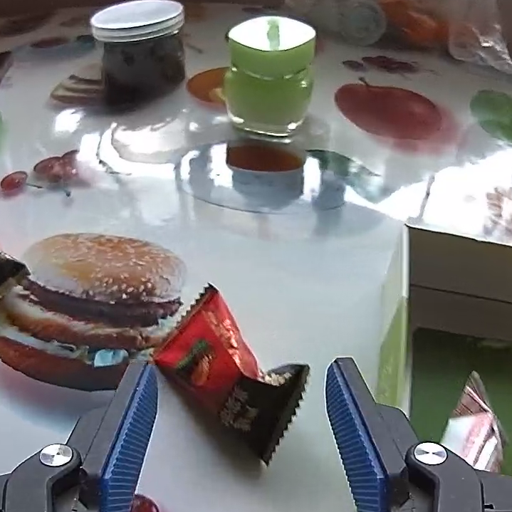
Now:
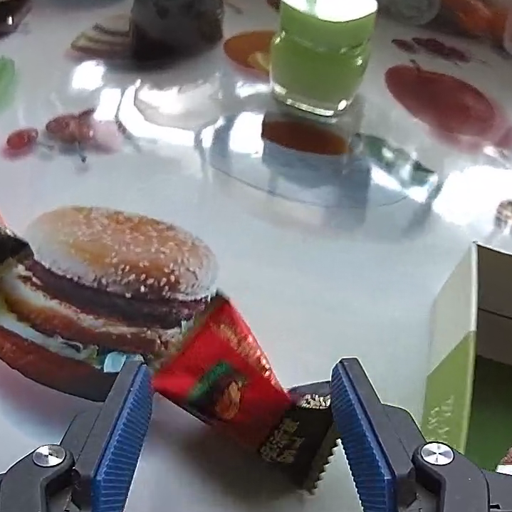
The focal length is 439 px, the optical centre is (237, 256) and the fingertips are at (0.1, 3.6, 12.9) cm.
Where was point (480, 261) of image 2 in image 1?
[411, 240]
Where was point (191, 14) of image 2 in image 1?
[154, 59]
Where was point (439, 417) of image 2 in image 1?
[385, 377]
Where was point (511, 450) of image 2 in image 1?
[459, 404]
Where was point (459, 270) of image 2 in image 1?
[396, 251]
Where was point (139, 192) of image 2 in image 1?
[119, 218]
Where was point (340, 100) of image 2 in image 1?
[290, 121]
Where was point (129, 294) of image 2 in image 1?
[113, 301]
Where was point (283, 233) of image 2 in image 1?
[247, 240]
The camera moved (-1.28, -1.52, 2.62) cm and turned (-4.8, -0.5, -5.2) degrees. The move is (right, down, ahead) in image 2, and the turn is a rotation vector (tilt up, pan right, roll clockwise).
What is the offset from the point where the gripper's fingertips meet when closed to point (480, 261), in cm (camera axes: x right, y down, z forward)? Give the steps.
Same point in image 1: (411, 240)
Lens distortion: too large to triangulate
Depth by eye ≈ 14.2 cm
Right of the camera ≈ 8.8 cm
Down from the camera ≈ 0.2 cm
Offset = (right, down, depth) - fingertips = (8.8, 0.2, 14.2) - (0.1, 3.6, 12.9) = (8.7, -3.4, 1.3) cm
Between the fingers? no
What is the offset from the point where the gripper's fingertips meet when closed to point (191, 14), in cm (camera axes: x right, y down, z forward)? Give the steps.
Same point in image 1: (154, 59)
Lens distortion: large, but it mostly cancels out here
Corrected for the turn = (154, 59) rotated by (4.8, 0.5, 5.2) degrees = (175, 6)
Disparity in x = 175 - 191 = -16 px
Pixels from centre = 175 - 237 = -62 px
Depth = (focal length × move right - pixels from centre × move ahead) / disparity = (439 × (-1.28) - (-62) × 2.62) / (-16) = (-561.92 - (-162.44)) / (-16) = -399.48 / (-16) = 25.0 cm
Right of the camera ≈ -3.0 cm
Down from the camera ≈ -15.5 cm
Offset = (right, down, depth) - fingertips = (-3.0, -15.5, 25.0) - (0.1, 3.6, 12.9) = (-3.1, -19.1, 12.1) cm
Between the fingers? no
